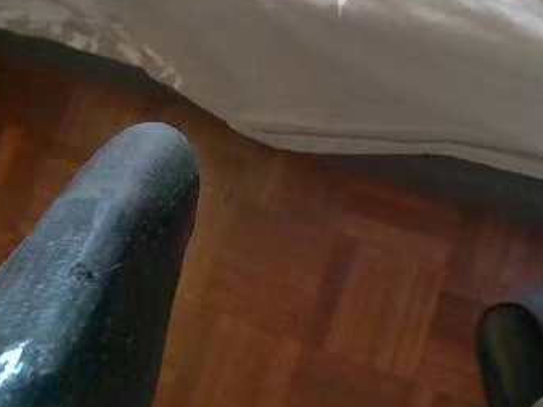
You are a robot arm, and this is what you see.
How far is point (x=500, y=102) from where the picture was taken? Tell me briefly.
Answer: Point (x=500, y=102) sits about 12.3 in away.
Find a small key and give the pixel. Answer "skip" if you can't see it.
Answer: skip
Is point (x=177, y=163) less than 1.6 in away from where the picture was taken?
Answer: no
